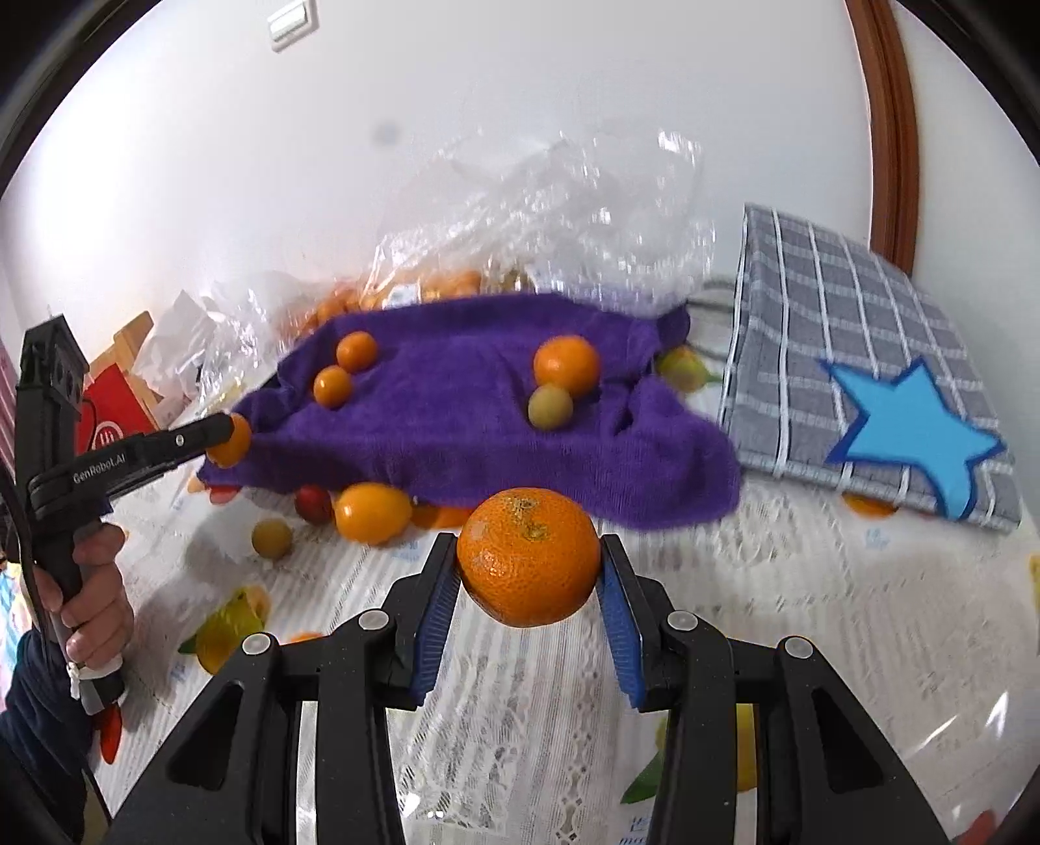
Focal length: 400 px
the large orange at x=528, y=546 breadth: 3.9 centimeters.
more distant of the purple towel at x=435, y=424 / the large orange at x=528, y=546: The purple towel.
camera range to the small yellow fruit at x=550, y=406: 23.3 centimeters.
